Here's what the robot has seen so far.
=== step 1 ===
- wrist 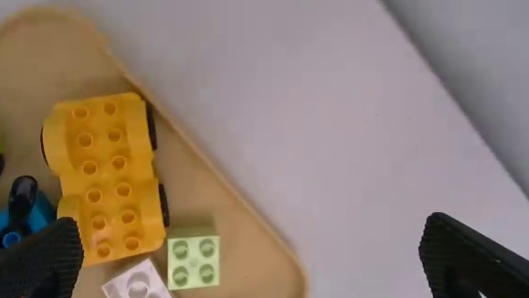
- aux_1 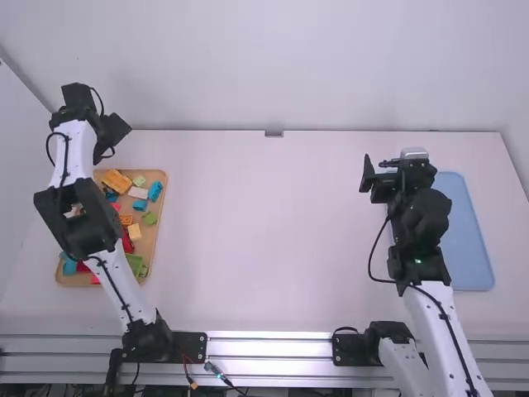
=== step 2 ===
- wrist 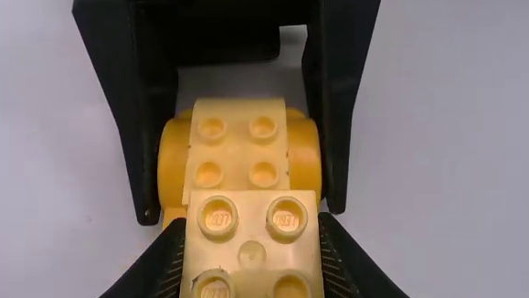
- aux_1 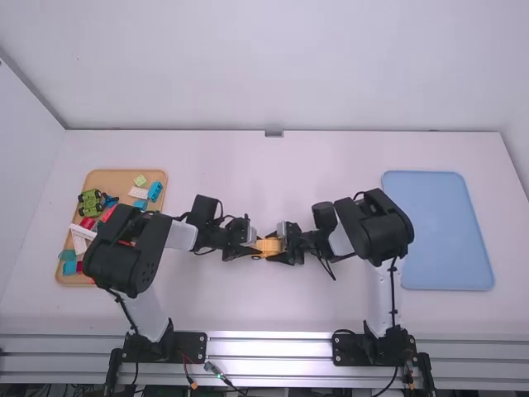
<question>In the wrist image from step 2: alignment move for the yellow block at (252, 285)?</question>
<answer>left by 0.000 m, then down by 0.003 m</answer>
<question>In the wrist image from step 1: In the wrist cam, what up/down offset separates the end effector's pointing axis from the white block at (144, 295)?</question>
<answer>down by 0.132 m</answer>
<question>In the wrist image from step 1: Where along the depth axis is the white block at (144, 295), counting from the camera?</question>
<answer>0.222 m</answer>
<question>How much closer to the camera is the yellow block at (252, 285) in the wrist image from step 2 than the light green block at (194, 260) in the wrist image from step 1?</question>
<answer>0.139 m</answer>
